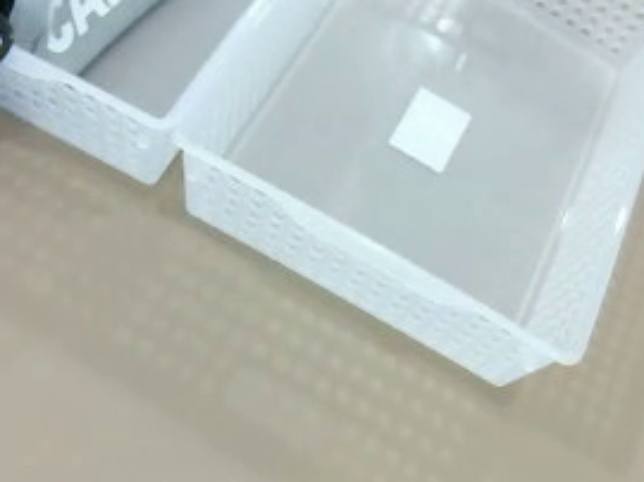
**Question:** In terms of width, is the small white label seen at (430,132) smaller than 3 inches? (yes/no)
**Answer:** yes

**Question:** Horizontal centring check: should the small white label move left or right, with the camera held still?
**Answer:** left

